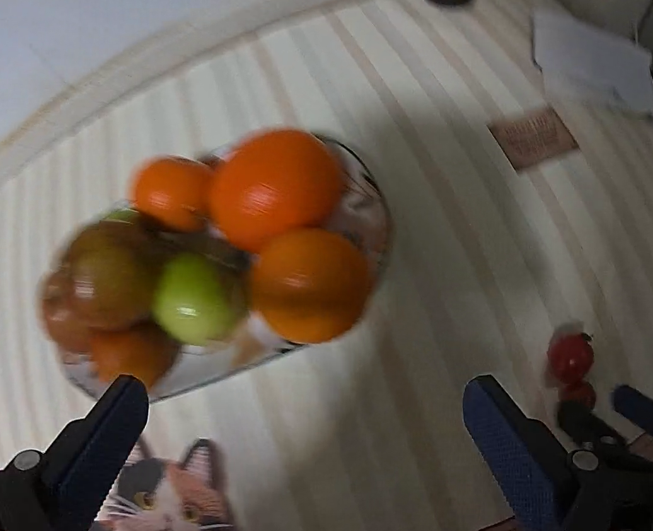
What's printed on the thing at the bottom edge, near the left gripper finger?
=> A cat's face
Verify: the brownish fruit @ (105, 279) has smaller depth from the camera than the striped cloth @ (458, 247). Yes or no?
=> yes
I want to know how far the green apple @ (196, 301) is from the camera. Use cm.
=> 21.4 centimetres
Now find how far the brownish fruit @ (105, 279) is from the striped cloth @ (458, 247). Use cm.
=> 22.1 centimetres
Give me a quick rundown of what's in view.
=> A plate piled with mixed fruit sits on a table with a striped covering, and a cat picture shows near the bottom edge. Small red round items lie off to the right, with a brown label-like patch and a whitish object further up. Two dark gripper fingers reach in from the bottom corners.
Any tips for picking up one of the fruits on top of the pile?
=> Grip gently and lift straight up so the rest don't roll.
